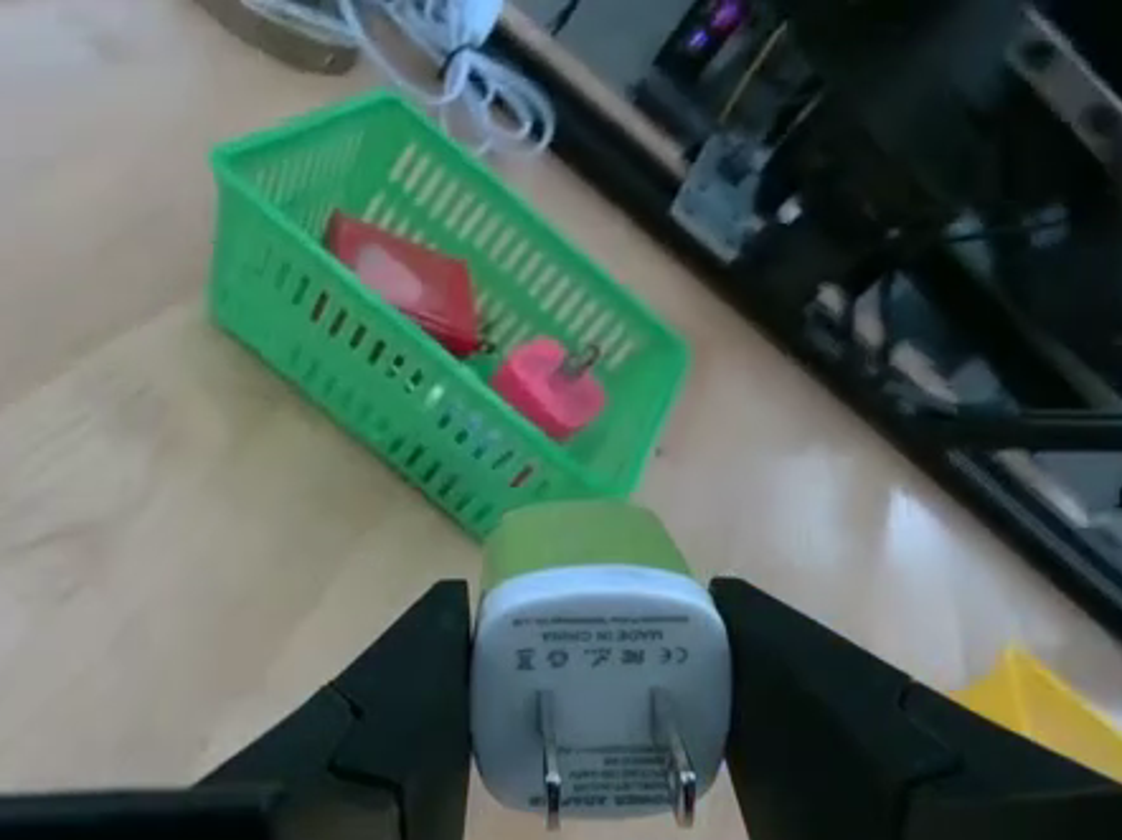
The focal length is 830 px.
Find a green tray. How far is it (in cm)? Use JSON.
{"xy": [359, 161], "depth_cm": 30.6}
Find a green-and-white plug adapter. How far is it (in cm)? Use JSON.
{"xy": [600, 676], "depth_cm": 9.2}
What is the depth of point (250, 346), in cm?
26.7
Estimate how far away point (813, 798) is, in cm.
7.4
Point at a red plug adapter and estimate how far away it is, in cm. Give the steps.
Pixel: (420, 277)
Edge pixels: (340, 213), (478, 325)
Size in pixels = sqrt((478 - 340)^2 + (325 - 213)^2) = 178 px
Physical size ≈ 6.3 cm
Distance from the camera = focal length * physical size / size in pixels = 830 * 6.3 / 178 = 29.4 cm
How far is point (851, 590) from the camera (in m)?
0.396
